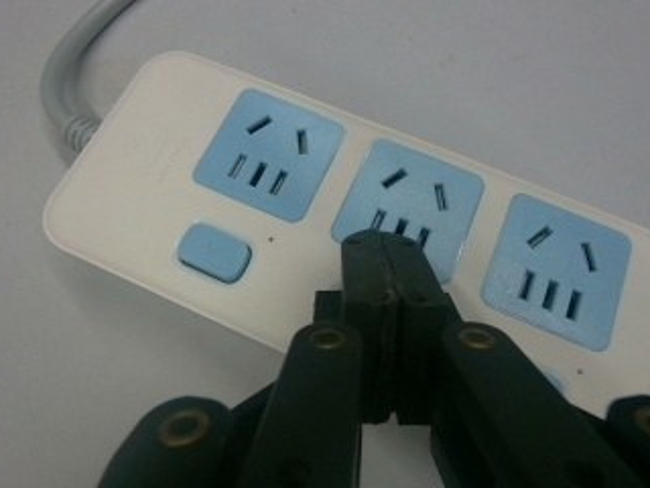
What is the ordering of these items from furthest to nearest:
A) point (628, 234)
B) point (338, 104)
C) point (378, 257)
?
point (338, 104) → point (628, 234) → point (378, 257)

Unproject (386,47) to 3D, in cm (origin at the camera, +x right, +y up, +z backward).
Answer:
(2.4, 7.6, -17.1)

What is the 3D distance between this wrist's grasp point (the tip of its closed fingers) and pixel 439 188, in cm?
3.2

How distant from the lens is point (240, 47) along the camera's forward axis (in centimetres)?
17.2

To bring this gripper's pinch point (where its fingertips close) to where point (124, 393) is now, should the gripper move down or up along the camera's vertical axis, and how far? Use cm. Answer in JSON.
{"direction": "down", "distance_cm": 3.6}

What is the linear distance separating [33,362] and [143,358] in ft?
0.110

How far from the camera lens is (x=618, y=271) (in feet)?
0.369

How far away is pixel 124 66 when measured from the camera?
17.0 centimetres

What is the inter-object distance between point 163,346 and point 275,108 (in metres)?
0.080

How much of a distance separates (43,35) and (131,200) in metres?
0.105

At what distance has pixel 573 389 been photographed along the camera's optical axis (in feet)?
0.341

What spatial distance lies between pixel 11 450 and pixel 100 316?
0.043m

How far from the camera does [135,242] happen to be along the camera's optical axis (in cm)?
11.8

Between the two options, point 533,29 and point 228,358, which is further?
point 533,29

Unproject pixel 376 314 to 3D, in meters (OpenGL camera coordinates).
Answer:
(0.009, -0.012, -0.076)

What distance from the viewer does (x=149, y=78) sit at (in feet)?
0.440

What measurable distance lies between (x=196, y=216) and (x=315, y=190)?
0.033 metres

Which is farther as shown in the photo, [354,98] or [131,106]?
[354,98]

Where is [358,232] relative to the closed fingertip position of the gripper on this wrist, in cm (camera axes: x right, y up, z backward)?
(-0.3, 1.1, -0.4)

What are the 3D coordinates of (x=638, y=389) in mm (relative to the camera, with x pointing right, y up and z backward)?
(76, -35, -104)

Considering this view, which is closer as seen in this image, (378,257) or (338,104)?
(378,257)

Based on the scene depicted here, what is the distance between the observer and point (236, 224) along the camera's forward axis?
118 millimetres

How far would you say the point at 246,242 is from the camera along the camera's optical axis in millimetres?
117

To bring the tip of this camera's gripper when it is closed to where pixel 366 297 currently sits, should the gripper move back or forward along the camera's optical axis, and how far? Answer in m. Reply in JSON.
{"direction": "back", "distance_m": 0.035}

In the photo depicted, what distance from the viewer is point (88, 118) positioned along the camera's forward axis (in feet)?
0.465

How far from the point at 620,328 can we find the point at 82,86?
193mm

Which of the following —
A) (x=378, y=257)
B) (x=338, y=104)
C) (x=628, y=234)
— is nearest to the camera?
(x=378, y=257)
